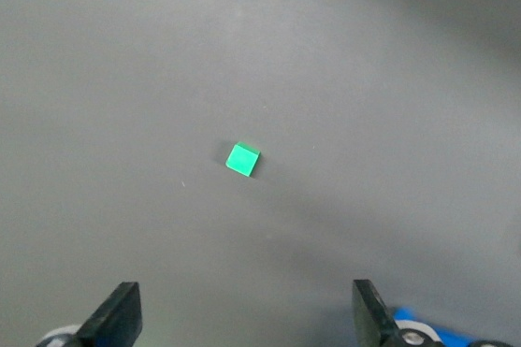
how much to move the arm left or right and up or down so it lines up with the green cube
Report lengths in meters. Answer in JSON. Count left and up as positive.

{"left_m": 0.031, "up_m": 0.042}

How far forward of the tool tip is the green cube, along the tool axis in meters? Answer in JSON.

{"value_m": 0.387}

